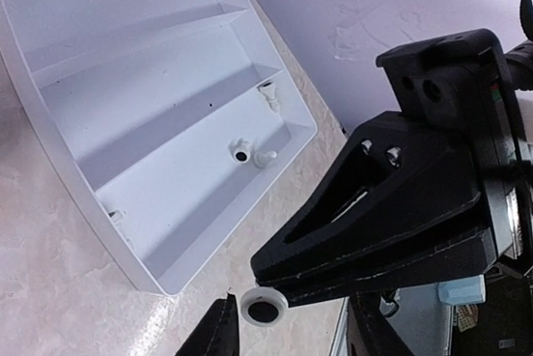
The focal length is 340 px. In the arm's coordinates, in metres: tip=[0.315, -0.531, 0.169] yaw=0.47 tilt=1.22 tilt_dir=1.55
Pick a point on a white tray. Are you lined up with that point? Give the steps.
White tray: at (139, 54)
Going straight down, the gripper lands at: (270, 312)
Gap right in the picture ≈ -0.012 m
Gap up in the picture ≈ 0.196 m
Picture right, in the arm's axes = (cos(yaw), sin(yaw)) = (cos(0.47), sin(0.47)) = (0.892, 0.453)
Picture up, in the arm's axes = (-sin(yaw), cos(yaw)) = (-0.453, 0.892)
Move = gap right * picture right + gap up * picture up = -0.012 * (0.892, 0.453) + 0.196 * (-0.453, 0.892) = (-0.099, 0.169) m
New position = tip + move = (0.315, -0.531) + (-0.099, 0.169) = (0.216, -0.362) m
Length of the move = sqrt((-0.099)^2 + 0.169^2) = 0.196 m
Lined up (within 0.02 m)? 0.196 >= 0.02, so no
